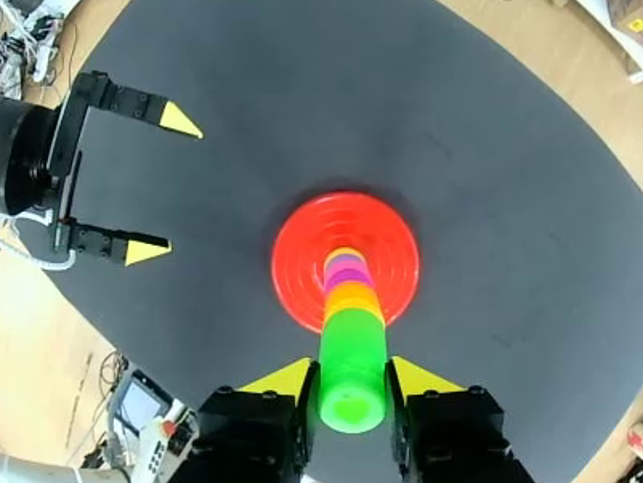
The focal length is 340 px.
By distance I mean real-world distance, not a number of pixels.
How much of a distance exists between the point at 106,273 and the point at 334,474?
17.73 inches

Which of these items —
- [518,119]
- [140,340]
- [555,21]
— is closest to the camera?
[518,119]

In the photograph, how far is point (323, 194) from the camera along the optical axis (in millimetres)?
383

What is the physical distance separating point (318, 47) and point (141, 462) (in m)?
0.682

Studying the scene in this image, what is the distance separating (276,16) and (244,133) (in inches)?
6.71

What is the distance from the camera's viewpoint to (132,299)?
42.5 centimetres

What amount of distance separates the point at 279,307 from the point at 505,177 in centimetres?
33.0

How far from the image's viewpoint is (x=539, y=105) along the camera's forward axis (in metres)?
0.367

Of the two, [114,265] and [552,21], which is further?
[552,21]

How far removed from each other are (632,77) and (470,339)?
5.380 ft

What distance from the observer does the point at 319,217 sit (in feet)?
1.234

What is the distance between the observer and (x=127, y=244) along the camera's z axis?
224 mm

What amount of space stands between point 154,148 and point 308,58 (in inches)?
9.15

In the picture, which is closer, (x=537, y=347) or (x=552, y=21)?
(x=537, y=347)

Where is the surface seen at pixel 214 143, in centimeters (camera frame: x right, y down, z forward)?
(-13.7, -12.1, 40.0)

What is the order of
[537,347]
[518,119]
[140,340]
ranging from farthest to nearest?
[140,340] → [537,347] → [518,119]

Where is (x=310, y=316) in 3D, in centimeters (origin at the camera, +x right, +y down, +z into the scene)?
(-1.4, 8.6, 38.4)

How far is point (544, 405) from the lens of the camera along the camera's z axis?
404 millimetres

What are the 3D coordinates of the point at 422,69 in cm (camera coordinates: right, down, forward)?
(12.2, -21.8, 37.5)

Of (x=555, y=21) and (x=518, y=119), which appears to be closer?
(x=518, y=119)

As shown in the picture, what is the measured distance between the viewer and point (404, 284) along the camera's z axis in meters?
0.379

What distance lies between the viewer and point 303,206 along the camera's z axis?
0.399 m

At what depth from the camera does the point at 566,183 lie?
375 millimetres
